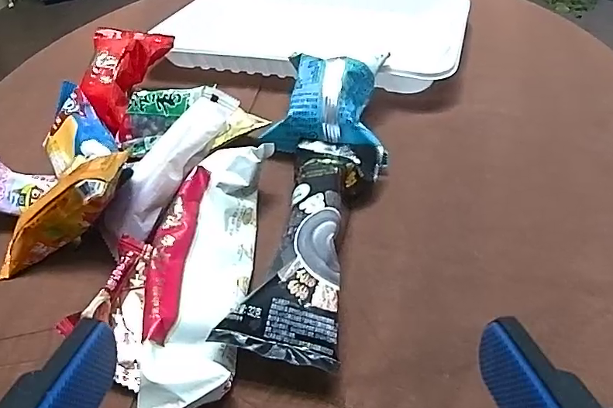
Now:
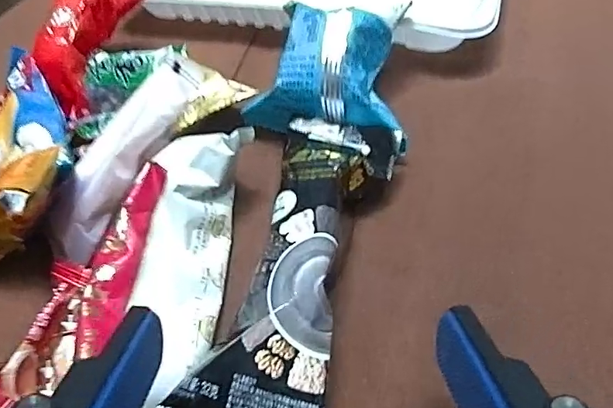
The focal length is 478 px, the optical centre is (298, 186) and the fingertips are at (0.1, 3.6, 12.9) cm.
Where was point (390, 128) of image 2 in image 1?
[375, 146]
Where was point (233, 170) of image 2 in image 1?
[257, 176]
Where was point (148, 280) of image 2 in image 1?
[199, 248]
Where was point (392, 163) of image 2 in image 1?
[377, 171]
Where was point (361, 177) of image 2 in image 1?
[354, 178]
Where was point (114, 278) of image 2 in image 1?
[174, 245]
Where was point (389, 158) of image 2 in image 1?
[374, 167]
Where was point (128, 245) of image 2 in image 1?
[184, 222]
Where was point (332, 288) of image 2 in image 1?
[338, 249]
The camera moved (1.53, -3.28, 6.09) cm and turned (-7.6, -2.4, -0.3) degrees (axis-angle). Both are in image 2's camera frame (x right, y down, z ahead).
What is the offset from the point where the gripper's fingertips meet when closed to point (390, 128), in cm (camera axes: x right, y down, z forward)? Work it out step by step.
Same point in image 1: (375, 146)
Lens distortion: small
With the camera's turn undone = (375, 146) rotated by (7.6, 2.4, 0.3) degrees = (398, 81)
Disparity in y = 81 - 128 = -47 px
Pixels from centre = 81 - 186 = -105 px
Depth = (focal length * move down - pixels from centre * move ahead) / disparity = (478 * (-3.28) - (-105) * 6.09) / (-47) = (-1567.84 - (-639.45)) / (-47) = -928.39 / (-47) = 19.8 cm
Right of the camera = (x - centre x) * depth / focal length = (390 - 298) * 19.8 / 478 = 3.8 cm
Down from the camera = (y - centre y) * depth / focal length = (128 - 186) * 19.8 / 478 = -2.4 cm
Offset = (right, down, depth) - fingertips = (3.8, -2.4, 19.8) - (0.1, 3.6, 12.9) = (3.7, -6.0, 6.9) cm
Would closing now pinch that exact spot? no
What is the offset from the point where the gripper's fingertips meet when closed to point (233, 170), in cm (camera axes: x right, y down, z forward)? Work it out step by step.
Same point in image 1: (257, 176)
Lens distortion: small
With the camera's turn undone = (257, 176) rotated by (7.6, 2.4, 0.3) degrees = (277, 112)
Disparity in y = 112 - 170 = -58 px
Pixels from centre = 112 - 186 = -74 px
Depth = (focal length * move down - pixels from centre * move ahead) / disparity = (478 * (-3.28) - (-74) * 6.09) / (-58) = (-1567.84 - (-450.66)) / (-58) = -1117.18 / (-58) = 19.3 cm
Right of the camera = (x - centre x) * depth / focal length = (233 - 298) * 19.3 / 478 = -2.6 cm
Down from the camera = (y - centre y) * depth / focal length = (170 - 186) * 19.3 / 478 = -0.6 cm
Offset = (right, down, depth) - fingertips = (-2.6, -0.6, 19.3) - (0.1, 3.6, 12.9) = (-2.7, -4.2, 6.4) cm
Would closing now pinch that exact spot? no
